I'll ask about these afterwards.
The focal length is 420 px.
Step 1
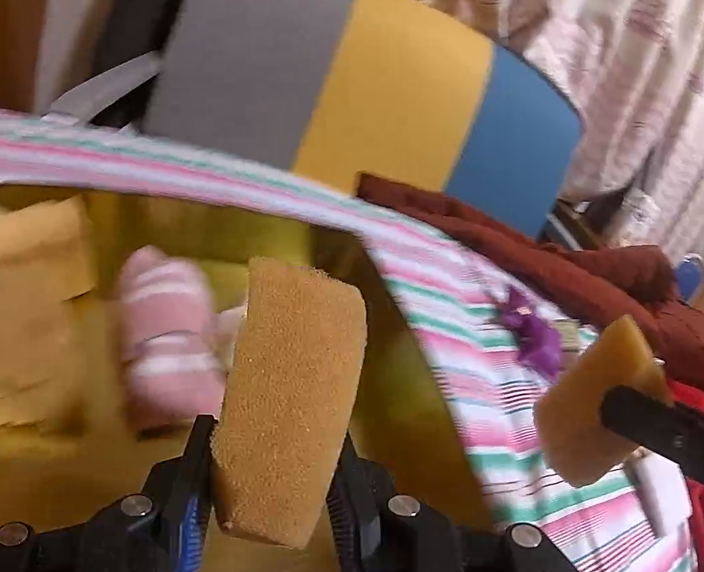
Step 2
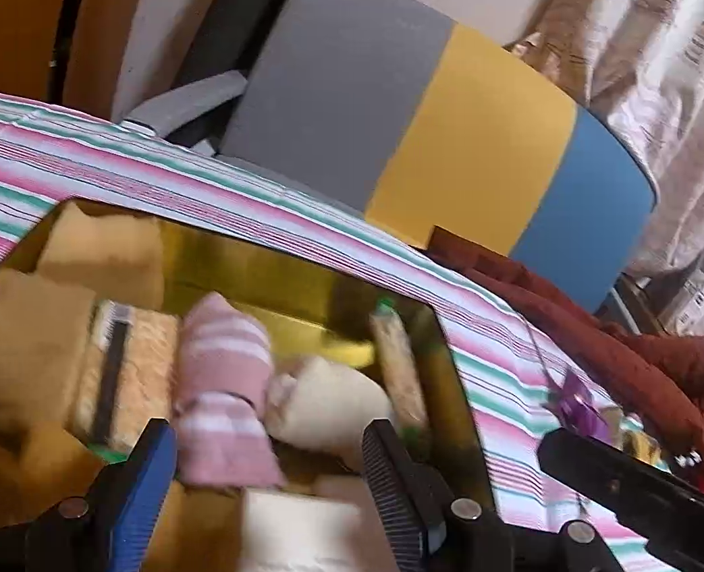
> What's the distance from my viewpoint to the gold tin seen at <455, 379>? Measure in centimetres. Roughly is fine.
25
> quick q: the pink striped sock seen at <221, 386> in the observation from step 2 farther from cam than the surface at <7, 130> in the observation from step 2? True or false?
false
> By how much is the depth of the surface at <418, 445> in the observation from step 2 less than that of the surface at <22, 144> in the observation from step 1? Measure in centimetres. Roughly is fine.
9
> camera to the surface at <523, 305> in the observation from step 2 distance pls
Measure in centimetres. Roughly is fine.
53
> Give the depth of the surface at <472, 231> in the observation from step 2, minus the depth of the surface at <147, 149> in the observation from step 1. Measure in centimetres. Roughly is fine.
59
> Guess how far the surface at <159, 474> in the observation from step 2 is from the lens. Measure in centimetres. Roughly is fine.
9
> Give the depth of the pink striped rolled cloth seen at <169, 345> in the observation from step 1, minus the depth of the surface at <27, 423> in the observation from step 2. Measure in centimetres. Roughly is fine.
7
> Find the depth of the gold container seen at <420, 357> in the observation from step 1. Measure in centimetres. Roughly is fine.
24
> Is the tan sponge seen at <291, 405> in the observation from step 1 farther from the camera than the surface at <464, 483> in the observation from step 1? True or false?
false
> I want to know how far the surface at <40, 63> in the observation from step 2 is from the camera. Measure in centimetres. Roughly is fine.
67
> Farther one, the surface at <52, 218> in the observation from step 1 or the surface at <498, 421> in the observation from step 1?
surface at <498, 421> in the observation from step 1
